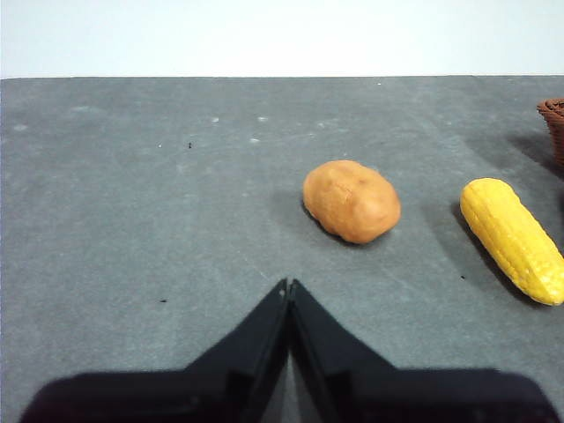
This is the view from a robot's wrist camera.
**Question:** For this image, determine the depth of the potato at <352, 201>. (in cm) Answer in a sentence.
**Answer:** The scene depth at the potato at <352, 201> is 30.0 cm.

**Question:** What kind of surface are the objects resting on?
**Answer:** A dark grey, speckled flat surface

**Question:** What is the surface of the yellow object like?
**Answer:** It is covered in small bumps that look like corn kernels.

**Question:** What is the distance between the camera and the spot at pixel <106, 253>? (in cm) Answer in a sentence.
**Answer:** Along the camera's viewing axis, the spot at pixel <106, 253> is 30.8 cm out.

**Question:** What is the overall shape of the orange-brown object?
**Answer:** Rounded and lumpy, roughly oval

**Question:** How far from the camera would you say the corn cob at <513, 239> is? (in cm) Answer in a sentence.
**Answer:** In camera coordinates, the corn cob at <513, 239> has a depth of 28.8 cm.

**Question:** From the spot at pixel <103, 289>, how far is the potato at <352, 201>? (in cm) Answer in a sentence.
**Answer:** The distance from the spot at pixel <103, 289> to the potato at <352, 201> is 18.7 cm.

